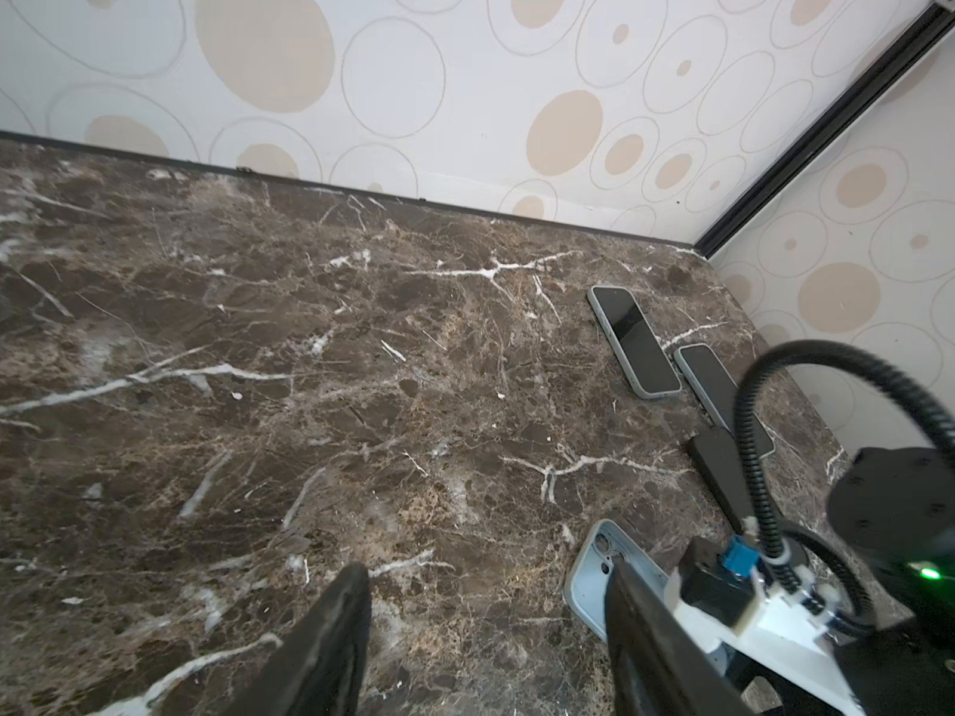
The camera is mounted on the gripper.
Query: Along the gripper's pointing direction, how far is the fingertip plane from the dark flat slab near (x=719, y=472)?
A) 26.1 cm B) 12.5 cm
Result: A
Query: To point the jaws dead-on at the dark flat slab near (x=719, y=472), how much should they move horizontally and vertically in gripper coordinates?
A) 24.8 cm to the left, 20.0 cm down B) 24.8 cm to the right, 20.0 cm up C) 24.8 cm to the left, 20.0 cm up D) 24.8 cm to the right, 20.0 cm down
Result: D
